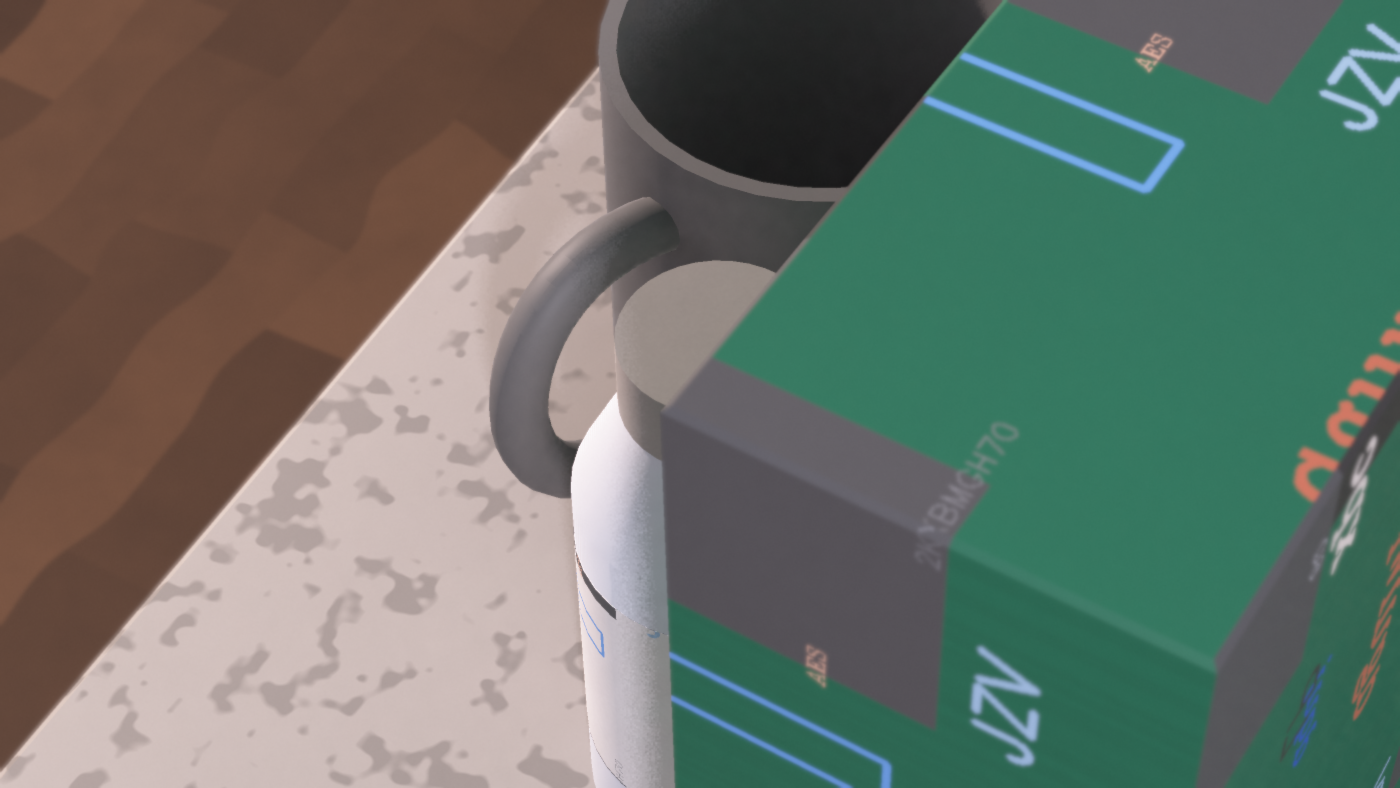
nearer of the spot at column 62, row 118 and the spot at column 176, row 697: the spot at column 176, row 697
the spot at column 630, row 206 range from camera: 502 mm
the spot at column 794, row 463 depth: 290 mm
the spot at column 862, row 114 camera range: 568 mm
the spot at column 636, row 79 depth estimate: 534 mm
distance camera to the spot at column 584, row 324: 589 mm
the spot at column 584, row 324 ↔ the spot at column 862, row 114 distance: 68 mm
